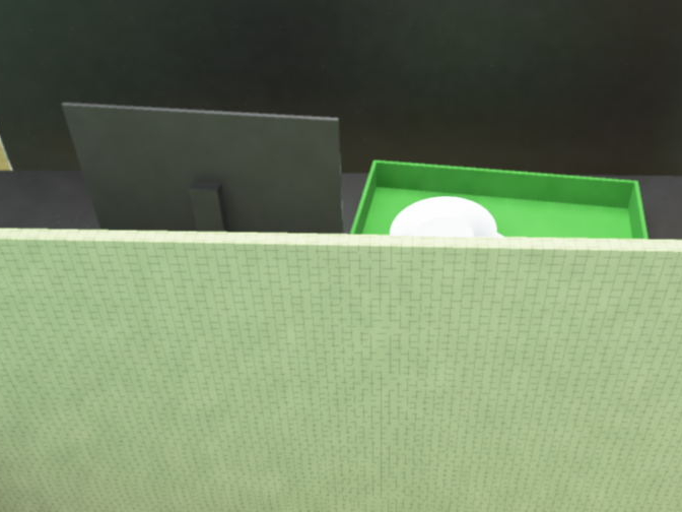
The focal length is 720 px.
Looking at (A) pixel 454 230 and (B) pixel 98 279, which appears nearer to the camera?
(B) pixel 98 279

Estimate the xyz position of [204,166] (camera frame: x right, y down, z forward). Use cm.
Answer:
(-24.8, -16.3, 131.3)

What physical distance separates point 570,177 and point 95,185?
1033mm

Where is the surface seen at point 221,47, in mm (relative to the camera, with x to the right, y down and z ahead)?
(-297, -520, 1802)

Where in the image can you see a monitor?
[208,170]

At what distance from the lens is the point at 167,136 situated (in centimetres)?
128.6

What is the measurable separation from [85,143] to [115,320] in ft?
1.68

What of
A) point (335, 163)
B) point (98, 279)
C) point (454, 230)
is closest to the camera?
point (98, 279)

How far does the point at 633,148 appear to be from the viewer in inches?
74.85

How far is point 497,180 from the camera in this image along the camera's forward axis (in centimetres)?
170.3

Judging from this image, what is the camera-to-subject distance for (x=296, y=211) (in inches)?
52.81

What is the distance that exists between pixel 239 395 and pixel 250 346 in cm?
10.6

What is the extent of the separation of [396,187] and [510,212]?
282 millimetres

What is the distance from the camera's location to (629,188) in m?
1.65

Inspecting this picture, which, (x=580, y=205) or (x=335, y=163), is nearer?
(x=335, y=163)

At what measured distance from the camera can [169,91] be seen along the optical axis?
1893 mm

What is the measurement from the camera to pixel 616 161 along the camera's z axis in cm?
192.8

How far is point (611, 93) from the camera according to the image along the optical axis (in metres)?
1.81
